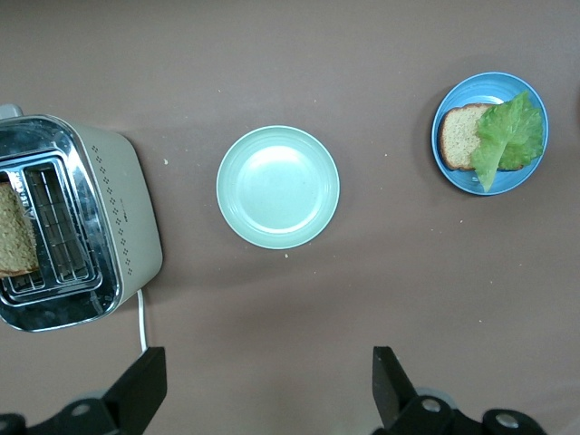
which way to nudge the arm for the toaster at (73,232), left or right left
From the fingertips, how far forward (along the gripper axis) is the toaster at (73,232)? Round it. 0.26 m
